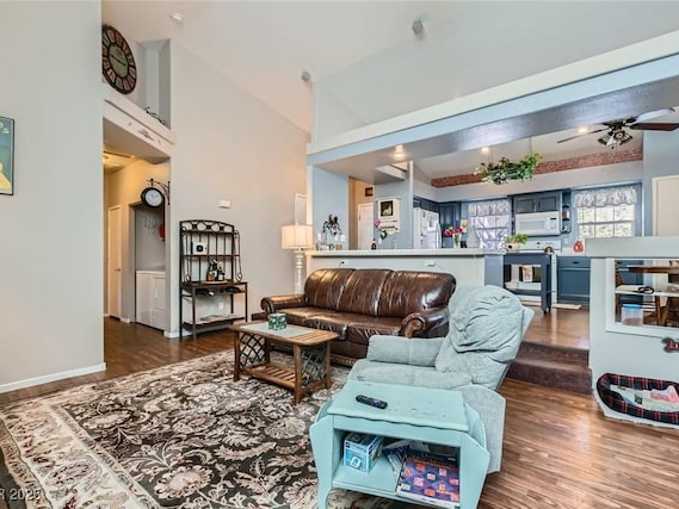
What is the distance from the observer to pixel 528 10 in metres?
3.83

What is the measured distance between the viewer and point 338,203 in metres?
5.71

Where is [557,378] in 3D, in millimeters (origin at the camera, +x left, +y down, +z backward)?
(-1919, 1087, -2890)

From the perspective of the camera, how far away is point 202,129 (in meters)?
5.31

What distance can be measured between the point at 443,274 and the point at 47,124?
4.07m

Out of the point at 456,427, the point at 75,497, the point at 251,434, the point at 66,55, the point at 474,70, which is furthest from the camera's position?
the point at 474,70

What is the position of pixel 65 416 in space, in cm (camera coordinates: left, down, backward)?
(192, 114, -249)

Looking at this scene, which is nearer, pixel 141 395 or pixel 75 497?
pixel 75 497

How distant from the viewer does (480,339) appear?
1.82 m

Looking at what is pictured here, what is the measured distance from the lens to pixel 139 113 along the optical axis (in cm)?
424

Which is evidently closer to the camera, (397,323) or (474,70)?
(397,323)

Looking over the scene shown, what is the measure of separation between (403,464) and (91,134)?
13.0 feet

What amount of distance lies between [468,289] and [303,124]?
5597 mm

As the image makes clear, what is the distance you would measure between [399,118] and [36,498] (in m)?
4.33

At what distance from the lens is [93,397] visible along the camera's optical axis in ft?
9.27

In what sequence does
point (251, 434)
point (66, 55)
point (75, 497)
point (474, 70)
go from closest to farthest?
point (75, 497) < point (251, 434) < point (66, 55) < point (474, 70)

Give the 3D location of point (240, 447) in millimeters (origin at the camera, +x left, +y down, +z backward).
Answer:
(579, 1141, -2041)

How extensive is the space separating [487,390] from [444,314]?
149cm

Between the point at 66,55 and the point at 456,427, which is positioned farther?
the point at 66,55

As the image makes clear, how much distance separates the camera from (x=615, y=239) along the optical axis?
2.69 metres

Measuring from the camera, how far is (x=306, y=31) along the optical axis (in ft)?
15.0

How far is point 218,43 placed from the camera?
4.92 m

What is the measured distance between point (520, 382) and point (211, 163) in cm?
507
